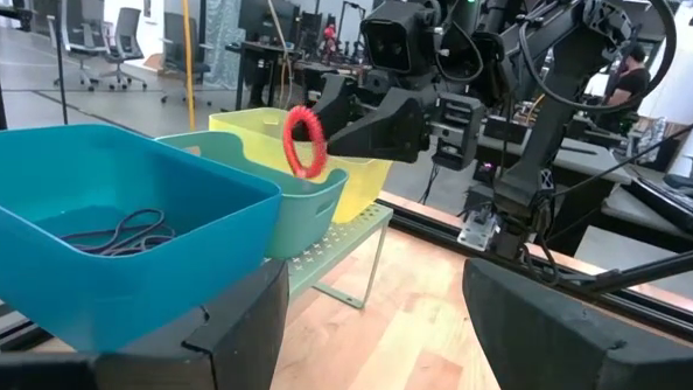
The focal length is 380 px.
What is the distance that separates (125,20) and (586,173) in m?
5.631

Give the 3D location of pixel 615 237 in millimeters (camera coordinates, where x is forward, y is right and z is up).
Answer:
(950, 679, -108)

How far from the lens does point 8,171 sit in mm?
248

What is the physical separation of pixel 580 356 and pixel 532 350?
1.3cm

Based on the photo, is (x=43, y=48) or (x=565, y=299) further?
(x=43, y=48)

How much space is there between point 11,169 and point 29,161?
12 mm

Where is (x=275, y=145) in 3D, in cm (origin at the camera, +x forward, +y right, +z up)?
(36.8, -6.9, 4.8)

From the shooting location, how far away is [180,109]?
449.4cm

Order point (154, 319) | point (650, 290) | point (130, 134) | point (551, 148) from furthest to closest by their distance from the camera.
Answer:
point (650, 290) → point (551, 148) → point (130, 134) → point (154, 319)

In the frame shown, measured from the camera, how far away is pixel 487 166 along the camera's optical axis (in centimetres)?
105.2

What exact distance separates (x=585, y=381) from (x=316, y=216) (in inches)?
9.55

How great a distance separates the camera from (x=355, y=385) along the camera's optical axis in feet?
1.189

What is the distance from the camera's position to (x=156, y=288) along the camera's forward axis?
0.538 feet

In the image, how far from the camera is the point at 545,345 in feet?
0.232

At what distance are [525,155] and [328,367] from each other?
17.83 inches

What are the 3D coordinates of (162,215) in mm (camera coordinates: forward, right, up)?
(287, -141, -16)

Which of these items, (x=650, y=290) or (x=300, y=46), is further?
(x=300, y=46)

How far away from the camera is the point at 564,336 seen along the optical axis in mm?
66

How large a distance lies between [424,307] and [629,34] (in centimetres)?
46.0

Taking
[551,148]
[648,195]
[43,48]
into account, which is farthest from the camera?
[43,48]

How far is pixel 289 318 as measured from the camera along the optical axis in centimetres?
43.6

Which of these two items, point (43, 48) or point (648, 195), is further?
point (43, 48)

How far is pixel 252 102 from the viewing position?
4642 mm
